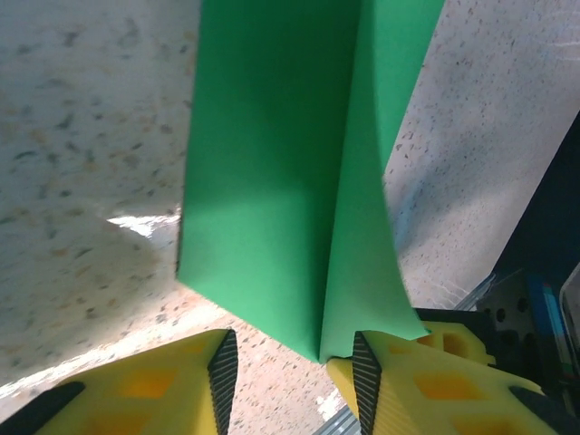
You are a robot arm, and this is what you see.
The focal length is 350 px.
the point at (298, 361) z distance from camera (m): 0.189
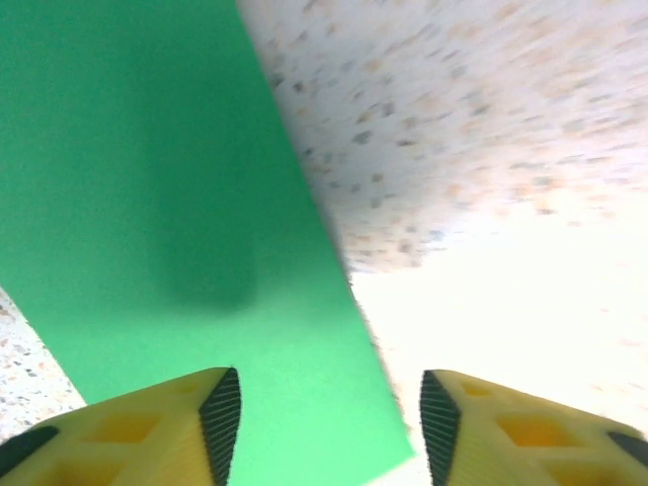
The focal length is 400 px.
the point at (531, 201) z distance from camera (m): 0.113
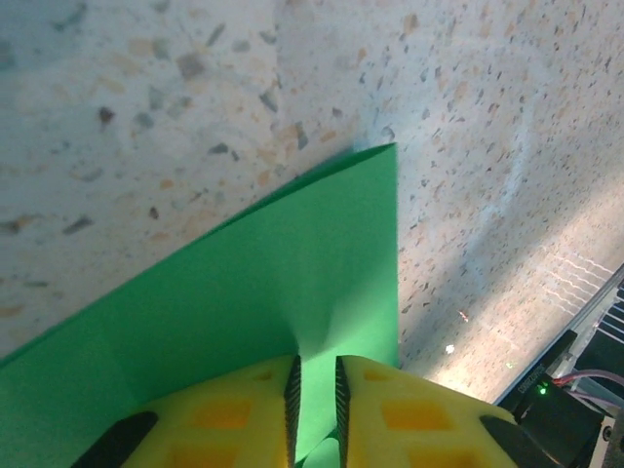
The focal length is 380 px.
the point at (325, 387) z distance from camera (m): 0.108
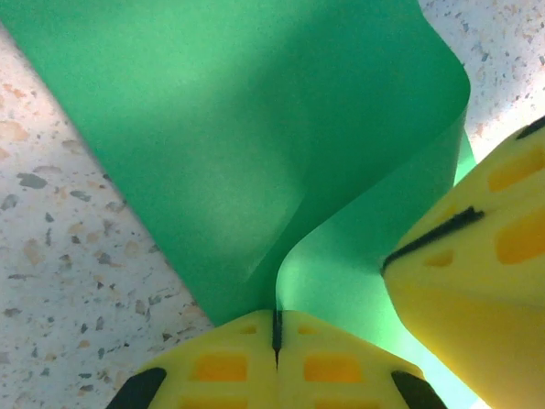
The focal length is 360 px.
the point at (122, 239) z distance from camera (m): 0.080
